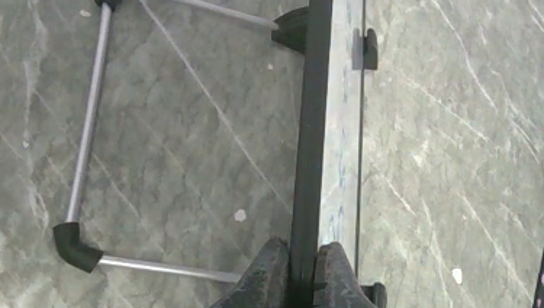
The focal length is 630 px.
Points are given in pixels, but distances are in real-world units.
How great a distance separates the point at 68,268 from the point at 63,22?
0.123 meters

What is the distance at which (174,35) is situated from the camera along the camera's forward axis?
1.164ft

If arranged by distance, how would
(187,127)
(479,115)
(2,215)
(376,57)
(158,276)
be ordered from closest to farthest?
1. (2,215)
2. (158,276)
3. (187,127)
4. (376,57)
5. (479,115)

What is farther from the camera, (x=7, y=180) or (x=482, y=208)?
(x=482, y=208)

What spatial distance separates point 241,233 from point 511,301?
8.29 inches

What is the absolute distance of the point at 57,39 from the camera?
0.320m

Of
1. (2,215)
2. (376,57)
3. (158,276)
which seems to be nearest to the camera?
(2,215)

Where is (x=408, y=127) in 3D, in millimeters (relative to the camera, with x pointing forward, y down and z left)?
(424, -18, -94)

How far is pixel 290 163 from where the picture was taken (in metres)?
0.366

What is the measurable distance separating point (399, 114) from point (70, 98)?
21.5 cm

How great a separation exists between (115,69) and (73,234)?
90 millimetres

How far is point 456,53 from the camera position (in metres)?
0.479

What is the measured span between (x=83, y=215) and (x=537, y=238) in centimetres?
32.9

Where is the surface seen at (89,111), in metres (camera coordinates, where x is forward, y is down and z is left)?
(0.314, -0.020, 0.088)

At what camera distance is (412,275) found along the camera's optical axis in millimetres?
382

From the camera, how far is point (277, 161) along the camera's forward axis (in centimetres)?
36.1

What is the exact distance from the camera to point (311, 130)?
142 mm

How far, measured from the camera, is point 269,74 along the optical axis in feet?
1.245

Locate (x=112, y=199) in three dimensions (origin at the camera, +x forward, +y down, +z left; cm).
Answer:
(30.6, 2.2, 7.5)

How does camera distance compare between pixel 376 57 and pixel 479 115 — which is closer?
pixel 376 57

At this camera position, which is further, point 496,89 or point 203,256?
point 496,89

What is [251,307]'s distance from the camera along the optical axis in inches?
3.90

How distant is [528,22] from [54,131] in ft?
1.403
